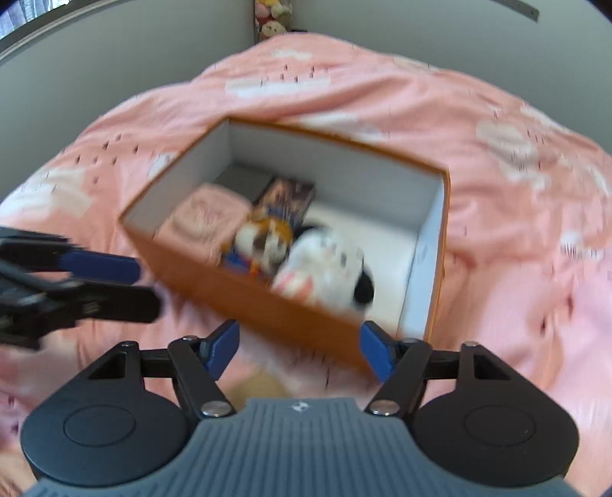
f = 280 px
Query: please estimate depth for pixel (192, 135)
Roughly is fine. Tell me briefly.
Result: Along the camera's viewing axis, pixel (192, 135) is 47 centimeters out.
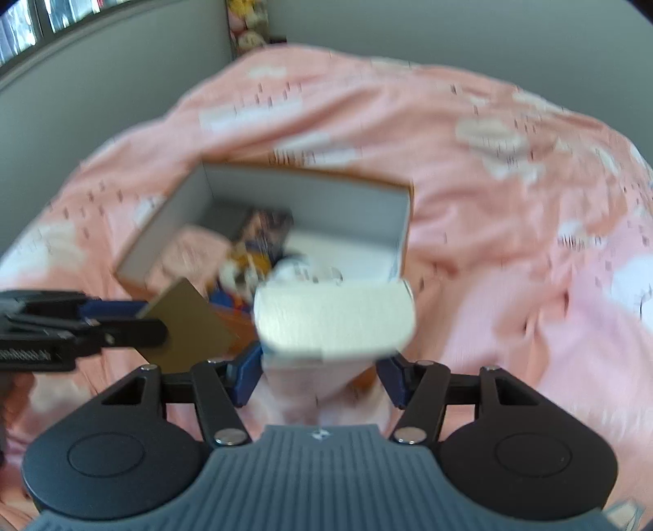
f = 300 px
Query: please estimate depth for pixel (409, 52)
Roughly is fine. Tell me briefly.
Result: Along the camera's viewing axis, pixel (409, 52) is 149 centimeters out.
